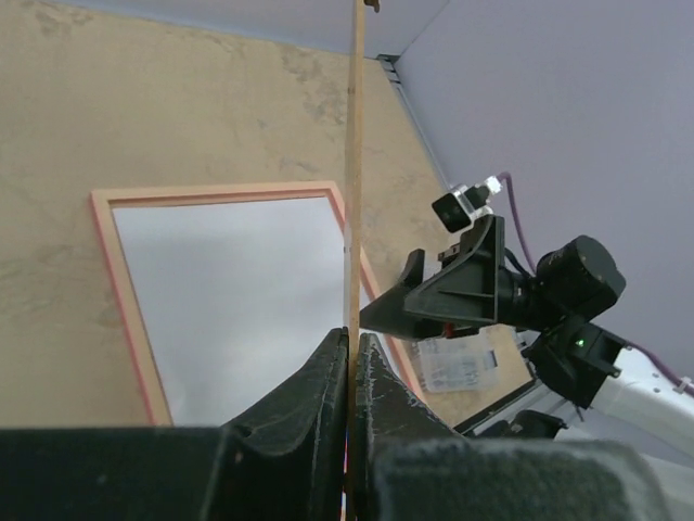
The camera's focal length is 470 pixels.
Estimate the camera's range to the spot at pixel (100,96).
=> Approximately 60.0 centimeters.
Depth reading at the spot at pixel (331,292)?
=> Approximately 65.4 centimeters.
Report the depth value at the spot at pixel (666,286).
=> Approximately 66.9 centimeters.
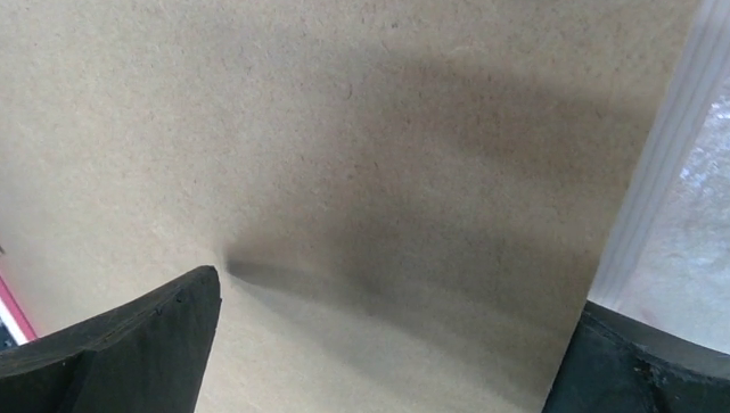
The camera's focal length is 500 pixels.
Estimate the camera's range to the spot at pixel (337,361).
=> Approximately 16.1 centimeters.
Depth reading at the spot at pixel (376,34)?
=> Approximately 9.5 centimeters.
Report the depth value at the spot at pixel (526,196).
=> Approximately 9.6 centimeters.
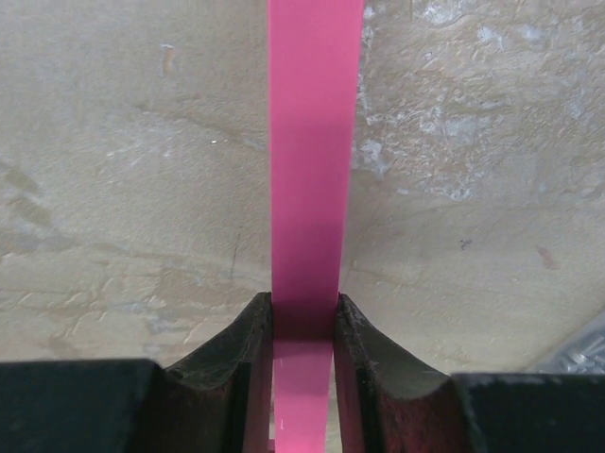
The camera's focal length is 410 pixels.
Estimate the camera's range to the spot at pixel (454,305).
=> Approximately 17.6 centimeters.
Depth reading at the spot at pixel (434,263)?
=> Approximately 16.4 centimeters.
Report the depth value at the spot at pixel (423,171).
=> Approximately 14.2 centimeters.
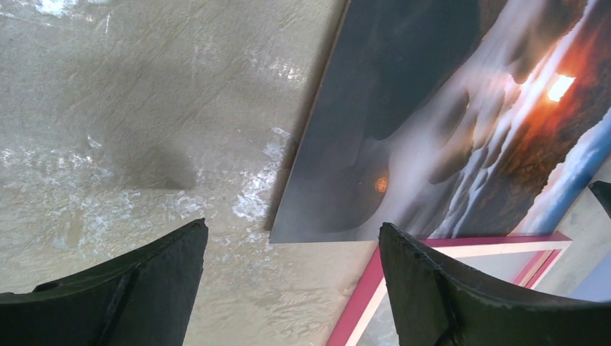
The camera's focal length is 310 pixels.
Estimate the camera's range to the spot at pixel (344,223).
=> Approximately 21.7 centimeters.
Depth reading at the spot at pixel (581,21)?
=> Approximately 21.6 centimeters.
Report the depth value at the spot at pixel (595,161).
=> Approximately 34.3 centimeters.
